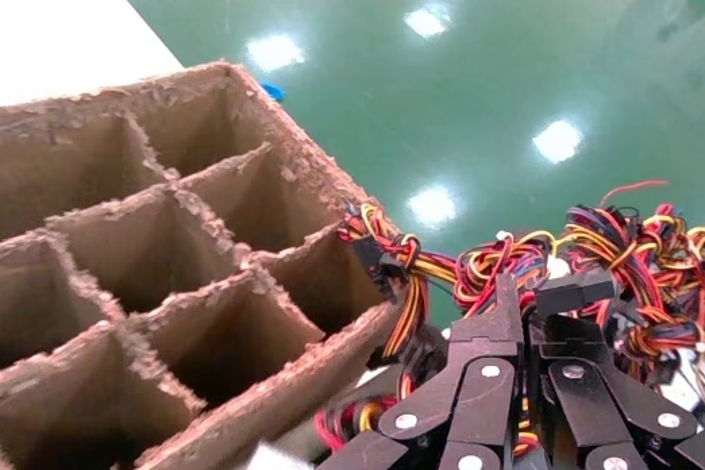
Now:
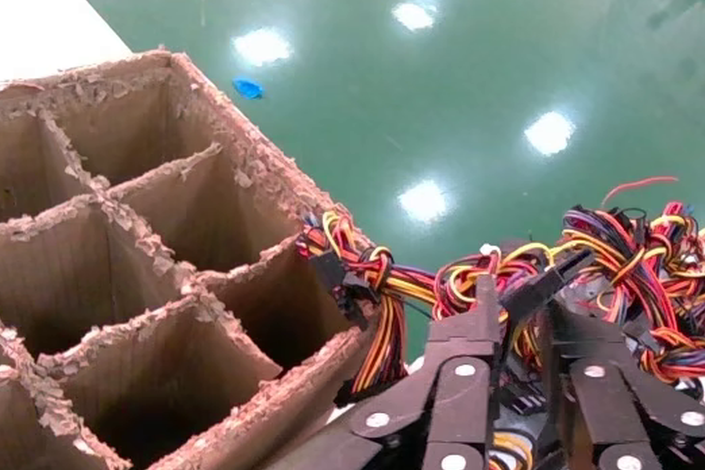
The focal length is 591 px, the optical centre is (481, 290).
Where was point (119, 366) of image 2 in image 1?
[190, 326]
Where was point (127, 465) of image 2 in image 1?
[202, 404]
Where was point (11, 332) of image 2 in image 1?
[107, 295]
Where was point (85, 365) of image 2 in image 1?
[165, 324]
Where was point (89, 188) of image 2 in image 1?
[164, 178]
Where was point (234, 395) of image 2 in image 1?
[285, 353]
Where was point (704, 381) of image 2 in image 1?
[682, 352]
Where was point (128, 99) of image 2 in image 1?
[193, 103]
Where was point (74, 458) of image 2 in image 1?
[158, 398]
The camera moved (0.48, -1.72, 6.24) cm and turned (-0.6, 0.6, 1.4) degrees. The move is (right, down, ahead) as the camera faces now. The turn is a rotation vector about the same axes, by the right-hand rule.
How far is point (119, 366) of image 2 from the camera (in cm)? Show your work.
Same point in image 1: (190, 326)
Lens distortion: small
Without the rotation = (190, 326) rotated by (0.6, -0.6, -1.4) degrees = (183, 327)
Disparity in x = 183 - 119 = 64 px
Pixels from centre = 183 - 481 = -298 px
Depth = (focal length * move right - pixels from centre * move ahead) / disparity = (591 * 0.48 - (-298) * 6.24) / 64 = (283.68 - (-1859.52)) / 64 = 2143.2 / 64 = 33.5 cm
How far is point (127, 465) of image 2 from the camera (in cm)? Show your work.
Same point in image 1: (202, 404)
Lens distortion: small
Without the rotation = (202, 404) rotated by (0.6, -0.6, -1.4) degrees = (198, 405)
Disparity in x = 198 - 127 = 71 px
Pixels from centre = 198 - 481 = -283 px
Depth = (focal length * move right - pixels from centre * move ahead) / disparity = (591 * 0.48 - (-283) * 6.24) / 71 = (283.68 - (-1765.92)) / 71 = 2049.6 / 71 = 28.9 cm
